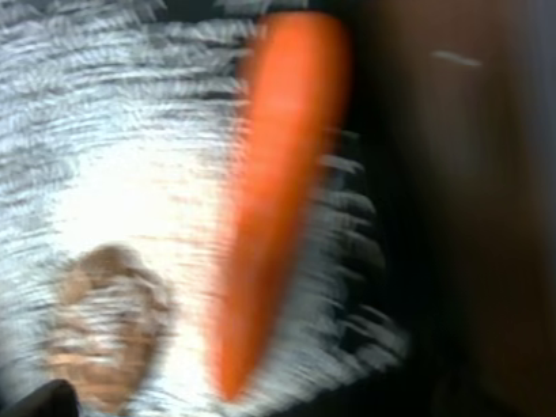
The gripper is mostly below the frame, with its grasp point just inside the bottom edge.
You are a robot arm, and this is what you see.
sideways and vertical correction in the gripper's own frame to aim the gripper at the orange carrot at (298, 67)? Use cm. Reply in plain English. In the gripper frame, pointing the fingers straight at the orange carrot at (298, 67) calls for a shift of 1.3 cm right and 6.2 cm up.
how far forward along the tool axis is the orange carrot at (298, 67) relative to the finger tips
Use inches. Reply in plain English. Along where the gripper points, the separation between its tips and the orange carrot at (298, 67) is 2.9 in.
